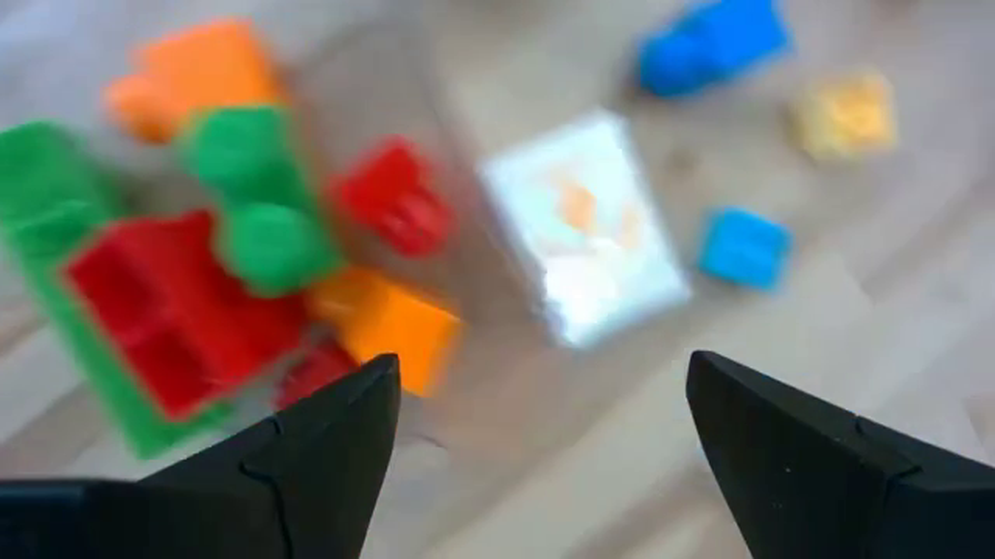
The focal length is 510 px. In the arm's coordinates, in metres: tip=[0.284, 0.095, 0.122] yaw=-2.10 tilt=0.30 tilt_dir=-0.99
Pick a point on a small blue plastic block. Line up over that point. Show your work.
Small blue plastic block: at (748, 243)
Where the gripper would land: (485, 301)
Gap right in the image ≈ 0.123 m
Gap up in the image ≈ 0.029 m
Image right, in the arm's axes = (cos(yaw), sin(yaw)) = (cos(-2.10), sin(-2.10)) = (-0.505, -0.863)
Image up, in the arm's axes = (-sin(yaw), cos(yaw)) = (0.863, -0.505)
Move = gap right * image right + gap up * image up = 0.123 * (-0.505, -0.863) + 0.029 * (0.863, -0.505) = (-0.037, -0.121) m
Goal = tip + move = (0.284, 0.095) + (-0.037, -0.121) = (0.247, -0.026) m
Length of the move = sqrt((-0.037)^2 + (-0.121)^2) = 0.127 m
Already lined up (within 0.02 m)? 0.127 >= 0.02, so no
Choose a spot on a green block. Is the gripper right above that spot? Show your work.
Green block: at (277, 250)
Where the gripper would land: (485, 301)
Gap right in the image ≈ -0.073 m
Gap up in the image ≈ 0.027 m
Image right, in the arm's axes = (cos(yaw), sin(yaw)) = (cos(-2.10), sin(-2.10)) = (-0.505, -0.863)
Image up, in the arm's axes = (-sin(yaw), cos(yaw)) = (0.863, -0.505)
Move = gap right * image right + gap up * image up = -0.073 * (-0.505, -0.863) + 0.027 * (0.863, -0.505) = (0.060, 0.049) m
Goal = tip + move = (0.284, 0.095) + (0.060, 0.049) = (0.344, 0.144) m
Length of the move = sqrt(0.060^2 + 0.049^2) = 0.077 m
Lined up (within 0.02 m)? 0.077 >= 0.02, so no
